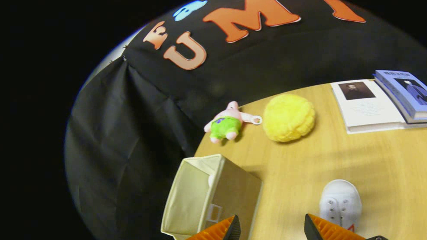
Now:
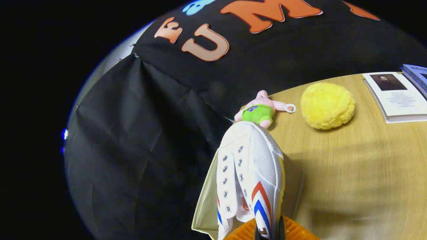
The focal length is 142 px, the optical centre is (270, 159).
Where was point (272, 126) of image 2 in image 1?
[238, 138]
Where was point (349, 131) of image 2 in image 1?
[308, 143]
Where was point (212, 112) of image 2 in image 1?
[187, 121]
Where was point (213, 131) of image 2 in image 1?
[188, 140]
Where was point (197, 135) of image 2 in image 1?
[173, 143]
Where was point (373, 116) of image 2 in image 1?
[334, 127]
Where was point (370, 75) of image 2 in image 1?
[339, 84]
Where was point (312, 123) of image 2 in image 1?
[270, 136]
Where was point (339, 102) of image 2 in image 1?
[296, 114]
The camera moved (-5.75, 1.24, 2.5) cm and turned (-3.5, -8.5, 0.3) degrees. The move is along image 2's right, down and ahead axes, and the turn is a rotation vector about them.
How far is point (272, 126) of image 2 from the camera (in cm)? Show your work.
Match in image 1: (238, 138)
Lens distortion: too large to triangulate
Depth ≈ 57.4 cm
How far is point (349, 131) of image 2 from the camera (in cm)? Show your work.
Match in image 1: (308, 143)
Lens distortion: too large to triangulate
Depth ≈ 35.5 cm
